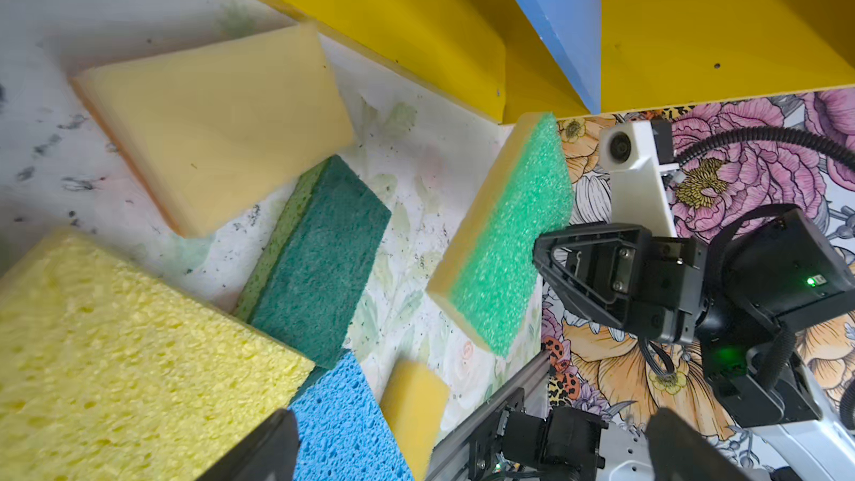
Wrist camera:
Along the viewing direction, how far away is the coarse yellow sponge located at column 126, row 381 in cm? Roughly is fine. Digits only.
14

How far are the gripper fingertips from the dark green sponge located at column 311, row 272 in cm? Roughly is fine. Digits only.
16

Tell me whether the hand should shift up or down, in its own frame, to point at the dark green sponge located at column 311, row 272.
down

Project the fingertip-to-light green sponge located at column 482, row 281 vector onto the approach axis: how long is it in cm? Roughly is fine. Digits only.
8

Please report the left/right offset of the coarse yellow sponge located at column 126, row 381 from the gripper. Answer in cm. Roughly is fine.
left: 13

